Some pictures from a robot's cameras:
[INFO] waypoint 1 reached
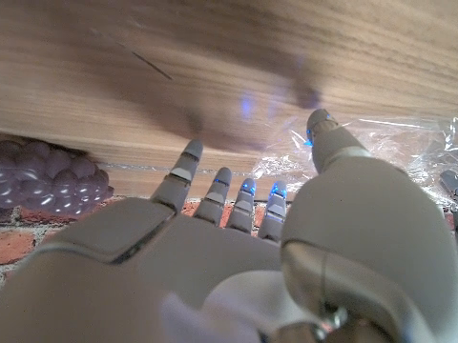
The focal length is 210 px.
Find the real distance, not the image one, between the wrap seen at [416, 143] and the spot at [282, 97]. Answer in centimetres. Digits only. 13.2
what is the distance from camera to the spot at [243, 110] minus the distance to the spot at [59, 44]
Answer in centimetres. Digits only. 4.1
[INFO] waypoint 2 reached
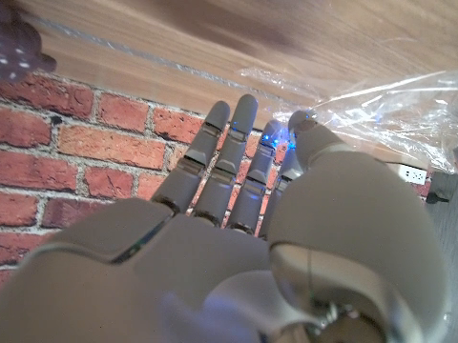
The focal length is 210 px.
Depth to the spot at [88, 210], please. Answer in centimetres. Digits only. 47.4
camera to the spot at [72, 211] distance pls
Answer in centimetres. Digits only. 46.8
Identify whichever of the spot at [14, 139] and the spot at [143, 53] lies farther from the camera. spot at [14, 139]
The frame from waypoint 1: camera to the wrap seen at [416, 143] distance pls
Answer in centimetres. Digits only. 16.3
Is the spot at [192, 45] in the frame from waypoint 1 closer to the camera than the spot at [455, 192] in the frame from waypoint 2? yes
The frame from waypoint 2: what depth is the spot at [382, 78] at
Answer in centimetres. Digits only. 15.8
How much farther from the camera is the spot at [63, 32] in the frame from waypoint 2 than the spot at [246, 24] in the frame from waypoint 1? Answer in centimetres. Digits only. 14.5
